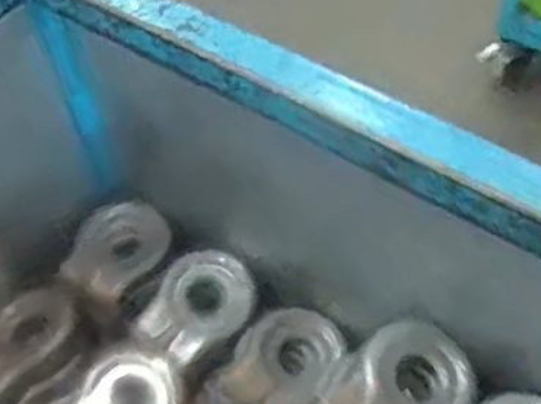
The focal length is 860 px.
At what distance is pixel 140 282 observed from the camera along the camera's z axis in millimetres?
873

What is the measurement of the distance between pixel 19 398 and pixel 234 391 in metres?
0.203

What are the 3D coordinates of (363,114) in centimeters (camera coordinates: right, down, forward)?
(6.3, -5.9, 57.9)

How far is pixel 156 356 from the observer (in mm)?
829

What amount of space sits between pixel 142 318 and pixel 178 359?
0.178ft

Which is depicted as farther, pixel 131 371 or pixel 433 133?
pixel 131 371

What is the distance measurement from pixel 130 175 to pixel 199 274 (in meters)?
0.130

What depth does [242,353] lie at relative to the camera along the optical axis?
2.743 ft

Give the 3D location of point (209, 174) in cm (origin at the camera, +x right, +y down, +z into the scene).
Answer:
(-6.5, -2.9, 90.6)

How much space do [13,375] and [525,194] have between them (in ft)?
1.719

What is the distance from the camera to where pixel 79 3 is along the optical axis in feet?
2.195

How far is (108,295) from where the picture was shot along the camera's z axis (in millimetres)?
867

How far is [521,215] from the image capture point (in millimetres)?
520

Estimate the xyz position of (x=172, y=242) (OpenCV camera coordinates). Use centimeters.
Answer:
(-10.0, 4.2, 88.3)

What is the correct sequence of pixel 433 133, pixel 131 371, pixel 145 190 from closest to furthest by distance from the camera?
pixel 433 133 → pixel 131 371 → pixel 145 190

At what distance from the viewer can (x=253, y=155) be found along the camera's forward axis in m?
0.899

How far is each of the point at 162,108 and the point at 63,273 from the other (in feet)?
0.636

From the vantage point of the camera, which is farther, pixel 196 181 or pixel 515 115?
pixel 515 115

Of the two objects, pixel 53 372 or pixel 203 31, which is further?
pixel 53 372

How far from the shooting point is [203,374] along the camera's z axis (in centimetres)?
83.4

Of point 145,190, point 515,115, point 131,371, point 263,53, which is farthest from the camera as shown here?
point 515,115

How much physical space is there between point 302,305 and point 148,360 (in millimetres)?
158

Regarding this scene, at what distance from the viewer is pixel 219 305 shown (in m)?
0.849
